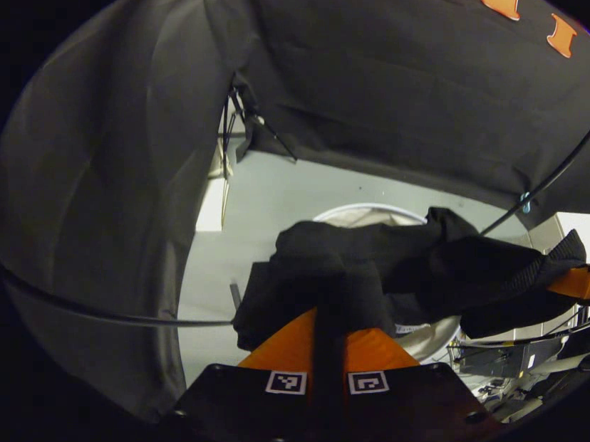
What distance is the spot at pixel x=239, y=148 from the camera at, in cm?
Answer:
109.7 centimetres
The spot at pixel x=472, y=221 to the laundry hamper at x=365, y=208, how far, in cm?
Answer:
92.4 centimetres
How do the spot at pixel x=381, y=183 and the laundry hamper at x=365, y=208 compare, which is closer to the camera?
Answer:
the laundry hamper at x=365, y=208
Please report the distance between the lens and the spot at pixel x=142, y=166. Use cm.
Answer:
59.4 centimetres
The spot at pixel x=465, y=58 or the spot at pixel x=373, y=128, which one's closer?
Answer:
the spot at pixel x=465, y=58
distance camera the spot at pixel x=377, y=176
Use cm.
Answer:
108.9 centimetres
